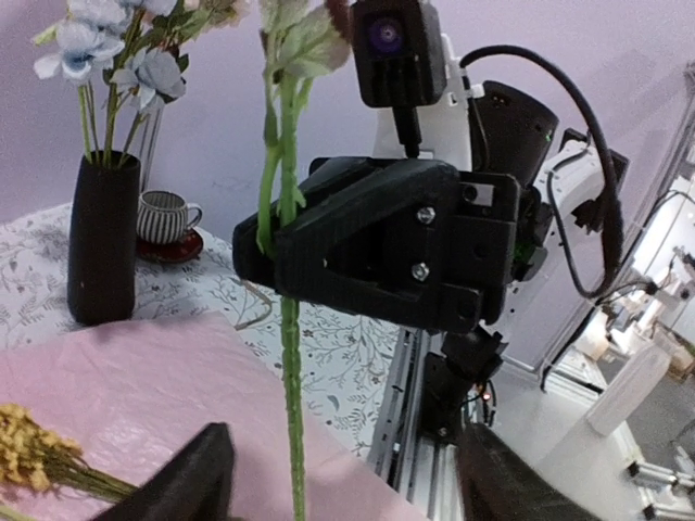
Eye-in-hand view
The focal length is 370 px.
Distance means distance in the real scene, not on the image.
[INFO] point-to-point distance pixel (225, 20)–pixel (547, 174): 0.40 m
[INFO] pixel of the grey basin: no grey basin visible
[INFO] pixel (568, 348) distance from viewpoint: 0.66 m
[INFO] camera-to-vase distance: 0.36 m
